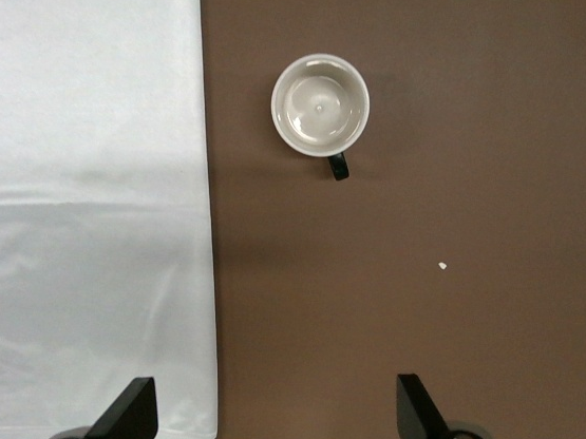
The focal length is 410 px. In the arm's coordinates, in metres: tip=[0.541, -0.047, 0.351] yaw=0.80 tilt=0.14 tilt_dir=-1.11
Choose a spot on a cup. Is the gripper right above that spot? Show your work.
Cup: at (319, 96)
Where the gripper would land: (305, 212)
Offset right in the image: about 0.018 m
Offset up in the image: about 0.136 m
Image right, in the arm's axes = (cos(yaw), sin(yaw)) = (cos(0.80), sin(0.80)) = (0.697, 0.717)
Image up, in the arm's axes = (-sin(yaw), cos(yaw)) = (-0.717, 0.697)
Move = offset right * image right + offset up * image up = 0.018 * (0.697, 0.717) + 0.136 * (-0.717, 0.697) = (-0.085, 0.108) m
New position = tip + move = (0.541, -0.047) + (-0.085, 0.108) = (0.456, 0.061) m
Distance to move = sqrt((-0.085)^2 + 0.108^2) = 0.137 m
Lined up (within 0.02 m)? 0.137 >= 0.02, so no
